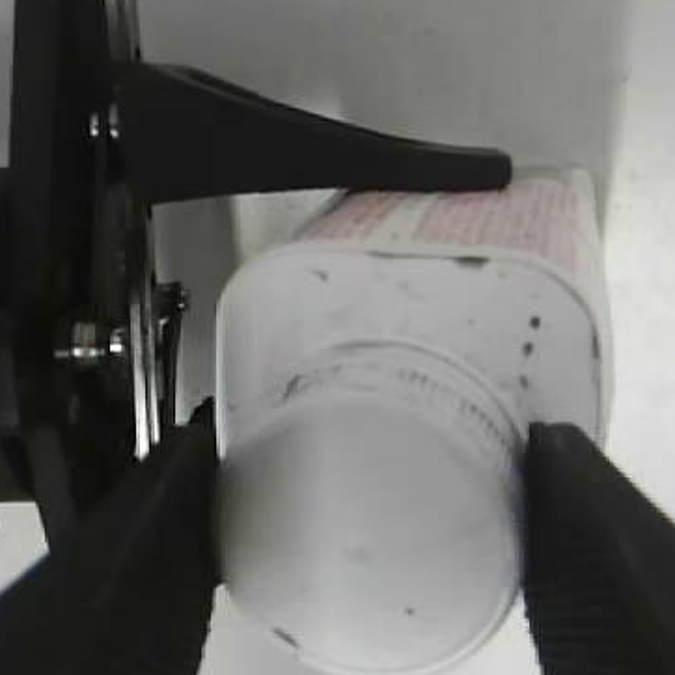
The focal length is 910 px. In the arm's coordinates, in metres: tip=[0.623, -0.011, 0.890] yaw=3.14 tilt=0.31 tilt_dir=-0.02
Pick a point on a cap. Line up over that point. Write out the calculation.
Cap: at (368, 519)
Going straight down, the gripper lands at: (374, 491)
Error right in the image ≈ 0.003 m
Error up in the image ≈ 0.008 m (measured parallel to the ground, though from here the point appears below the landing spot)
Image right, in the arm's axes = (cos(yaw), sin(yaw)) = (cos(3.14), sin(3.14)) = (-1.000, 0.002)
Image up, in the arm's axes = (-sin(yaw), cos(yaw)) = (-0.002, -1.000)
Move = error right * image right + error up * image up = 0.003 * (-1.000, 0.002) + 0.008 * (-0.002, -1.000) = (-0.003, -0.008) m
Goal = tip + move = (0.623, -0.011) + (-0.003, -0.008) = (0.620, -0.019) m
Distance to move = sqrt((-0.003)^2 + (-0.008)^2) = 0.009 m
Lined up before the move (within 0.02 m)? 0.009 < 0.02, so yes
